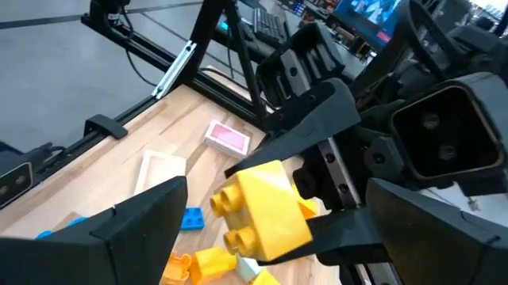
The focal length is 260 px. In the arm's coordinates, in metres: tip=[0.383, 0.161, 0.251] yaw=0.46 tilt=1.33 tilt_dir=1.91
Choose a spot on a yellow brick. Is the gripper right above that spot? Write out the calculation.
Yellow brick: at (255, 202)
Where the gripper would land: (278, 187)
Gap right in the image ≈ -0.011 m
Gap up in the image ≈ -0.013 m
Image right, in the arm's axes = (cos(yaw), sin(yaw)) = (cos(0.46), sin(0.46)) = (0.896, 0.444)
Image up, in the arm's axes = (-sin(yaw), cos(yaw)) = (-0.444, 0.896)
Move = gap right · image right + gap up · image up = -0.011 · (0.896, 0.444) + (-0.013) · (-0.444, 0.896) = (-0.004, -0.017) m
New position = tip + move = (0.383, 0.161) + (-0.004, -0.017) = (0.379, 0.144) m
Distance to move = √((-0.004)² + (-0.017)²) = 0.017 m
Lined up (within 0.02 m)? 0.017 < 0.02, so yes
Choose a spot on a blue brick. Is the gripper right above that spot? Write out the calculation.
Blue brick: at (193, 222)
Where the gripper would land: (278, 187)
Gap right in the image ≈ 0.018 m (measured parallel to the ground, though from here the point appears left of the landing spot)
Gap up in the image ≈ 0.155 m (measured parallel to the ground, though from here the point appears below the landing spot)
Image right, in the arm's axes = (cos(yaw), sin(yaw)) = (cos(0.46), sin(0.46)) = (0.896, 0.444)
Image up, in the arm's axes = (-sin(yaw), cos(yaw)) = (-0.444, 0.896)
Move = gap right · image right + gap up · image up = 0.018 · (0.896, 0.444) + 0.155 · (-0.444, 0.896) = (-0.053, 0.147) m
New position = tip + move = (0.383, 0.161) + (-0.053, 0.147) = (0.330, 0.308) m
Distance to move = √((-0.053)² + 0.147²) = 0.156 m
Lined up (within 0.02 m)? 0.156 ≥ 0.02, so no
